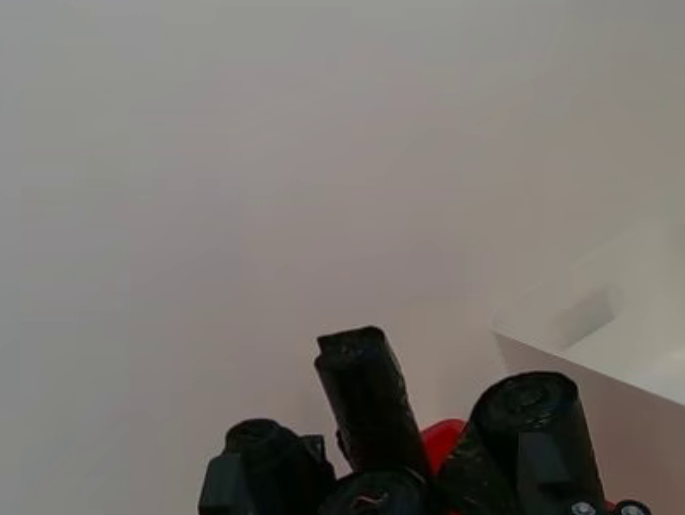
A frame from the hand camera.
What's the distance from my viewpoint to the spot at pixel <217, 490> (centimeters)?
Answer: roughly 16.2 cm
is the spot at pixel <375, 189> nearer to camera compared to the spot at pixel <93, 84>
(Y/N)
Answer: N
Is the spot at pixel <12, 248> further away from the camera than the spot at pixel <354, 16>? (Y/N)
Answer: N
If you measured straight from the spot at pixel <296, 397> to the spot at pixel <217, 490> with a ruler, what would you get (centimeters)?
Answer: roughly 33.7 cm
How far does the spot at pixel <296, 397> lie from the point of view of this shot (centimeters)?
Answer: roughly 49.6 cm
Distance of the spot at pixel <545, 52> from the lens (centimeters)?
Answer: roughly 55.6 cm
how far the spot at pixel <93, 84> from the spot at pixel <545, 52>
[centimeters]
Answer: roughly 35.8 cm
